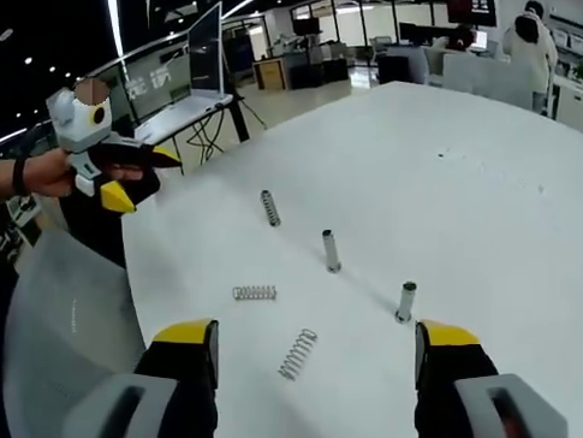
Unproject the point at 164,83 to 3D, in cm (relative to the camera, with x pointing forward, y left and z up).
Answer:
(461.5, 292.6, 298.7)

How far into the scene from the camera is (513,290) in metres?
0.20

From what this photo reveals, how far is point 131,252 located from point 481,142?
2.556 ft

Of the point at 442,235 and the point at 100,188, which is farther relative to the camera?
the point at 442,235

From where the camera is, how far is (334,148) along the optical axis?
541 millimetres

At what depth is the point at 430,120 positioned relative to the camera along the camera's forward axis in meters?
0.57

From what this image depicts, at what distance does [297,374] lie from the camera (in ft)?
0.68

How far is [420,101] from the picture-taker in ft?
2.35

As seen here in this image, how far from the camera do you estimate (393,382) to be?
178 millimetres

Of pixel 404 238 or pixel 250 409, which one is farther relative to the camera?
pixel 404 238

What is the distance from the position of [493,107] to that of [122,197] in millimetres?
1007

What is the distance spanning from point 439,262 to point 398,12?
6.40 m

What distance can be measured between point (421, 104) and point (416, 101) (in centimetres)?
3.2

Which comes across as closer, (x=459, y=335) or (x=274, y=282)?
(x=459, y=335)

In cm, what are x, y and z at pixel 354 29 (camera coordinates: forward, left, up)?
(450.1, -132.8, 432.5)

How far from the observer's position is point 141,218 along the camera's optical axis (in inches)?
20.19

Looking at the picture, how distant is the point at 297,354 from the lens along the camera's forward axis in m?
0.22

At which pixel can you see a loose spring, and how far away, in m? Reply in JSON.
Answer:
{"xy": [298, 351], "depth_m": 0.226}
